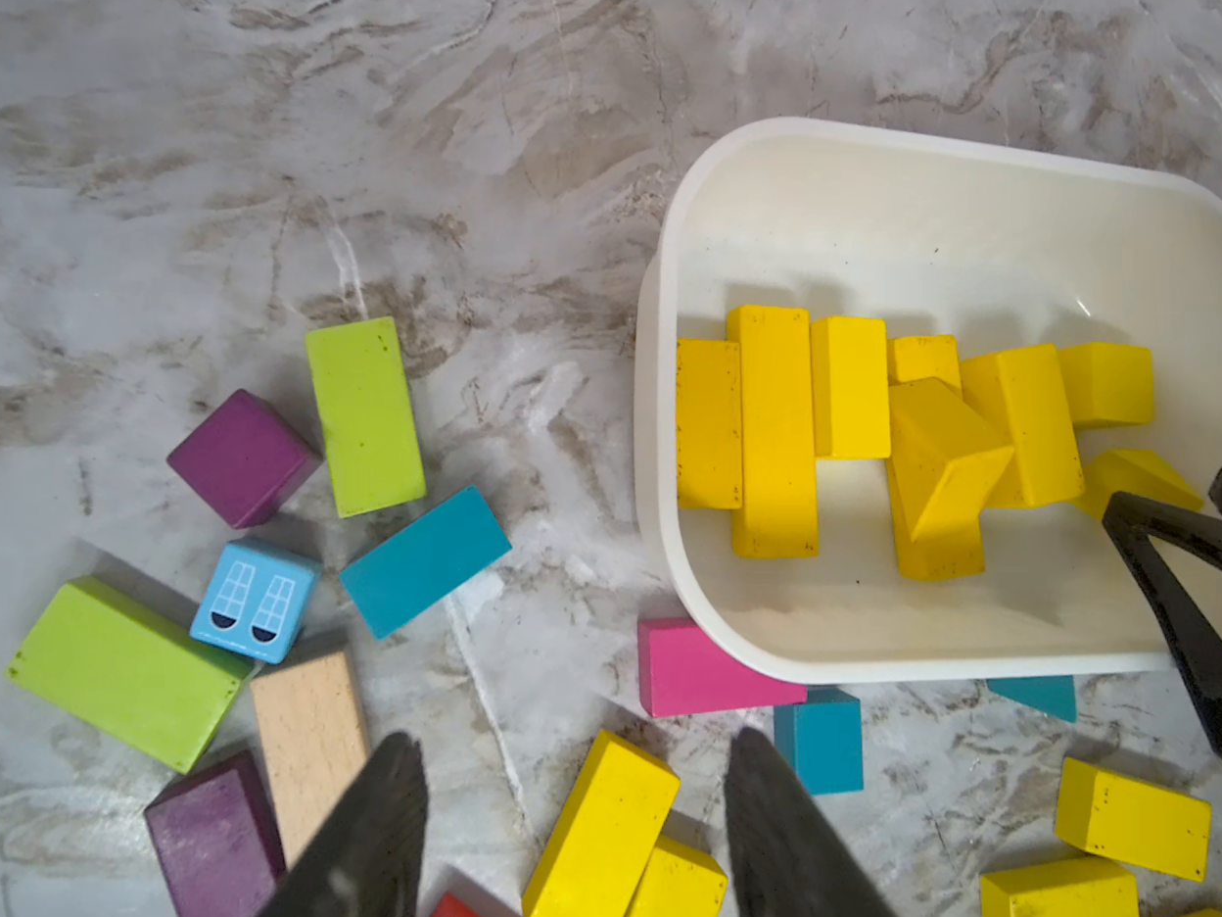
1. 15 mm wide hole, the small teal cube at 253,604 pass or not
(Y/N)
N.
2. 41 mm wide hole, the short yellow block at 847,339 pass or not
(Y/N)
Y.
